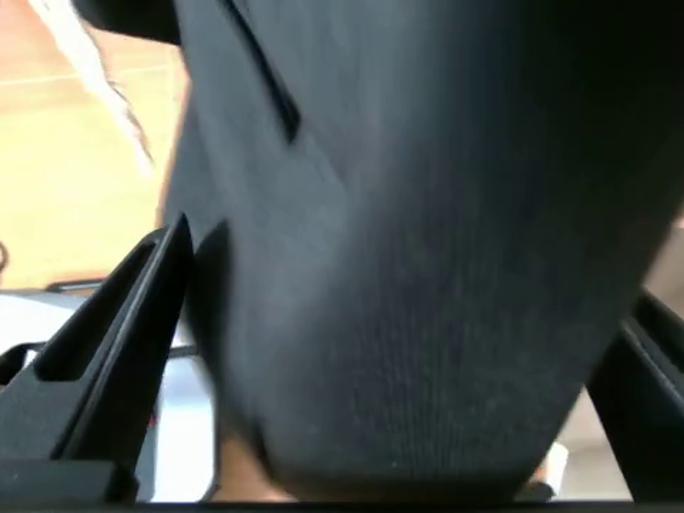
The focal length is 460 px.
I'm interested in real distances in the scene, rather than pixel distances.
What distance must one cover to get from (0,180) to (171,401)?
953 mm

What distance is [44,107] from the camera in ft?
4.634

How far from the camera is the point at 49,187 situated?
4.217ft

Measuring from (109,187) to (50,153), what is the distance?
23.1 cm

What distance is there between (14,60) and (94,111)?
0.385 m

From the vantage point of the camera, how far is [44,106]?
4.644ft

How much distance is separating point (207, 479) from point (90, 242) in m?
0.760

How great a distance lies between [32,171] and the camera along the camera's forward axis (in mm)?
1305

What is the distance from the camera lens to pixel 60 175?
1.305 meters

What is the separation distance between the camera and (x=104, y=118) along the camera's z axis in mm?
1403

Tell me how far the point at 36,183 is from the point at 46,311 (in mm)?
617

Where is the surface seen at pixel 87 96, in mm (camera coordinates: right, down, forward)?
(-820, -517, 1440)

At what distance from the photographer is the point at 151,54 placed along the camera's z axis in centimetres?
152.0

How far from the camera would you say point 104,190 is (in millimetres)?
1295

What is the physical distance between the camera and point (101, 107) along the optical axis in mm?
1414

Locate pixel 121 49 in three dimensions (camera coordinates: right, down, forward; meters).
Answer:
(-0.745, -0.702, 1.515)

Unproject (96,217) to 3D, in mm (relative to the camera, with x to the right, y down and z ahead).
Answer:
(-689, -110, 1256)
